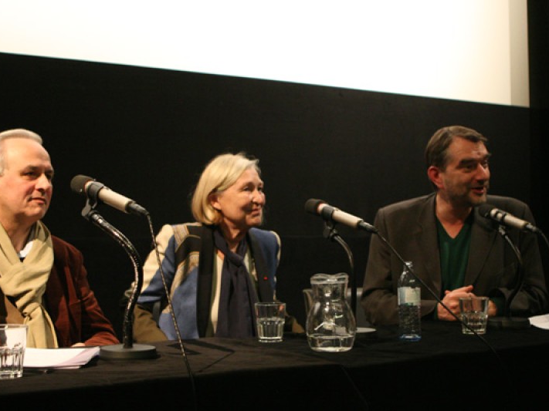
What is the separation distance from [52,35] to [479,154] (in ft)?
6.44

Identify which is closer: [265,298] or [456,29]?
[265,298]

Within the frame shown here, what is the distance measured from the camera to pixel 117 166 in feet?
11.5

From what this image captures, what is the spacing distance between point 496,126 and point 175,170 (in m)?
2.23

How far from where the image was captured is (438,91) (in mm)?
4616

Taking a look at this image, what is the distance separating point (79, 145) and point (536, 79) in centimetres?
307

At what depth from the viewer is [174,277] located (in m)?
2.85

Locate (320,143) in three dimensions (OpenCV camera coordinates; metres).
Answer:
(0.25, -0.34, 4.13)

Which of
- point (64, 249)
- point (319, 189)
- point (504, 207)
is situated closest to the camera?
point (64, 249)

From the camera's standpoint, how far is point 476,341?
7.14 feet

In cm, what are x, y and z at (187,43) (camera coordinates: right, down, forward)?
(-43, -81, 374)

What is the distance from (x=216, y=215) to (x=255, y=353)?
1.17 m

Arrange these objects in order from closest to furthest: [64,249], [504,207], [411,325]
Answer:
[411,325] → [64,249] → [504,207]

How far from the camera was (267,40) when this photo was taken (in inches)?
156

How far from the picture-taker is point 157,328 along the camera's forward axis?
2.63m

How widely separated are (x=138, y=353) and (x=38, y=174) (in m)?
1.03

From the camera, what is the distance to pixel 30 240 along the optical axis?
265 centimetres

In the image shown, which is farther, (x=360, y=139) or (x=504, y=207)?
(x=360, y=139)

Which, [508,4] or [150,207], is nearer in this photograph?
[150,207]

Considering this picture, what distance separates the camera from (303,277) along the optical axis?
3835 mm

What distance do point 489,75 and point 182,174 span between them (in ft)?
7.44

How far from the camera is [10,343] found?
1556 millimetres

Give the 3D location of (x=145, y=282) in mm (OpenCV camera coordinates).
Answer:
(-479, 287, 2793)
